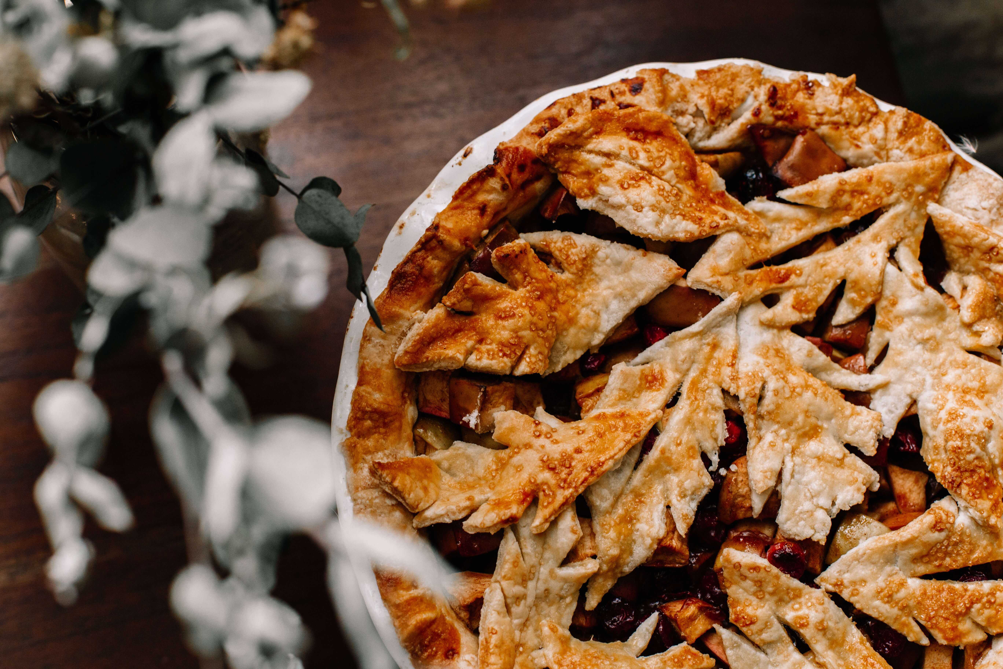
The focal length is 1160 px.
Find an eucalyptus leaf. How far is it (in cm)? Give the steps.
Pixel: (256, 98)
Edges: (208, 110), (310, 84)
Apparent size = √((310 − 208)² + (110 − 84)²) = 105 px
Real size ≈ 2.9 cm
Distance = focal length × real size / apparent size = 1160 × 2.9 / 105 = 32.0 cm
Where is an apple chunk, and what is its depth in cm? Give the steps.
Pixel: (807, 160)
Edges: (773, 171), (835, 151)
Apparent size = √((835 − 773)² + (171 − 151)²) = 65 px
Real size ≈ 2.3 cm
Distance = focal length × real size / apparent size = 1160 × 2.3 / 65 = 41.0 cm
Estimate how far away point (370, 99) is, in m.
0.493
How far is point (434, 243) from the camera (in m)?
0.392
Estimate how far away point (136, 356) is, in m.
0.470
